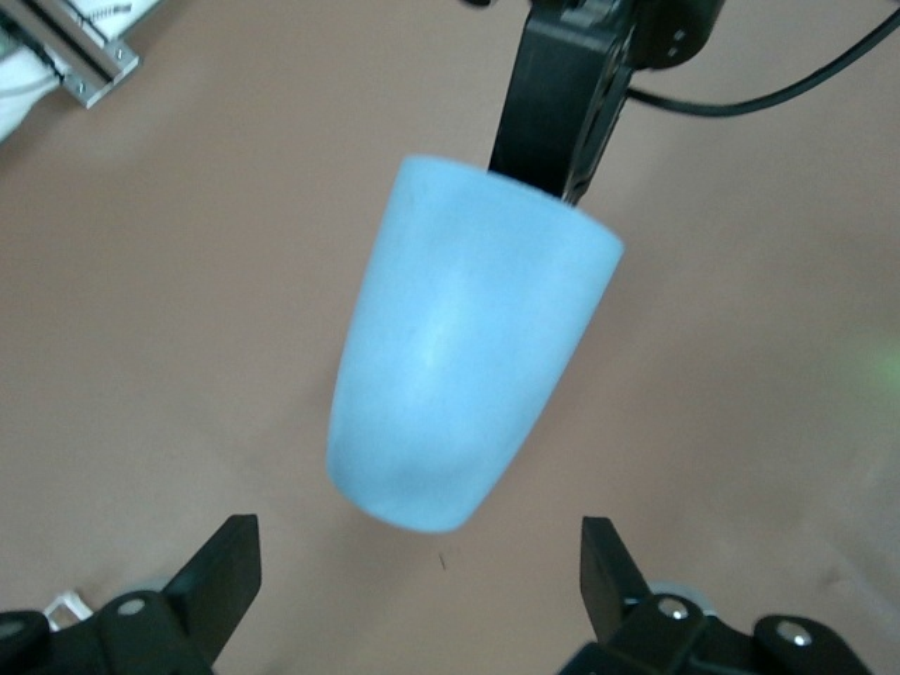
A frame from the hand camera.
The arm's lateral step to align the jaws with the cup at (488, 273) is 2.1 cm to the right.
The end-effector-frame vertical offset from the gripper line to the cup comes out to 8.3 cm up.
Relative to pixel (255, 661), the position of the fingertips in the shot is higher.
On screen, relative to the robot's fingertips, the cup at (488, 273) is higher.
